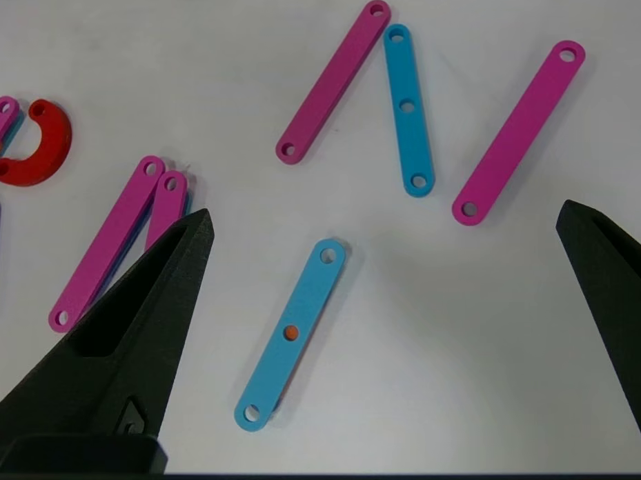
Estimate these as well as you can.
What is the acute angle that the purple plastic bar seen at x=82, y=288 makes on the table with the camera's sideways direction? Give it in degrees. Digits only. 61
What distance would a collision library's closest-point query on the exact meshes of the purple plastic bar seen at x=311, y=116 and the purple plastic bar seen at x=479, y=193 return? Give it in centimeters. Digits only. 9.7
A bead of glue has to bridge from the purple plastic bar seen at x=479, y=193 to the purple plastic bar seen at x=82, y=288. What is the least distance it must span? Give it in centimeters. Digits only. 18.9
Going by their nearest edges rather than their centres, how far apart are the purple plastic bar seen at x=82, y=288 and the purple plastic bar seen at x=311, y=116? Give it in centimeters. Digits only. 7.7
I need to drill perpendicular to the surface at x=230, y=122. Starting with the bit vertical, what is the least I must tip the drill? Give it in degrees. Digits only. 0
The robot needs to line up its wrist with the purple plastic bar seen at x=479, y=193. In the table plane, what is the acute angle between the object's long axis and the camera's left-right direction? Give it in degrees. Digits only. 55
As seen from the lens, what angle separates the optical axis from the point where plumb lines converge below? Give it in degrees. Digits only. 17
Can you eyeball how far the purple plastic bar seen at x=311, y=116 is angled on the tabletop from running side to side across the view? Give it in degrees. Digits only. 57
